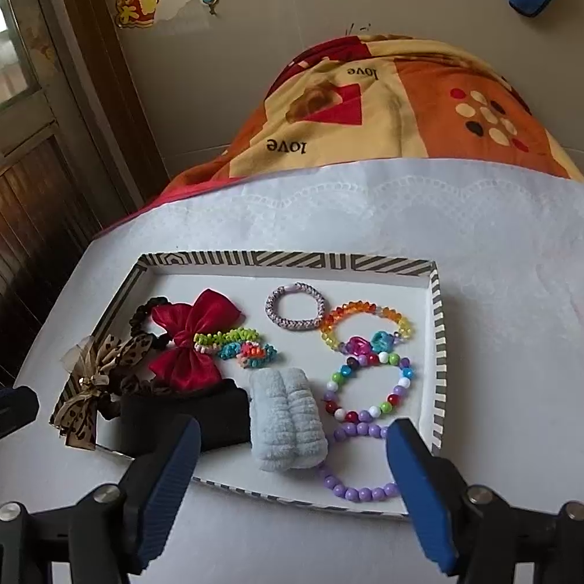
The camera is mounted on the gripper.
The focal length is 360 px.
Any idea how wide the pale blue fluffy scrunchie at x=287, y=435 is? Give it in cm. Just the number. 4.8
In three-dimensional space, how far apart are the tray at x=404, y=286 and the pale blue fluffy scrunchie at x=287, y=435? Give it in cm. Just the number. 19.9
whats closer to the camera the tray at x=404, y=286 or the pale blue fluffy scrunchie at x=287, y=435 pale blue fluffy scrunchie
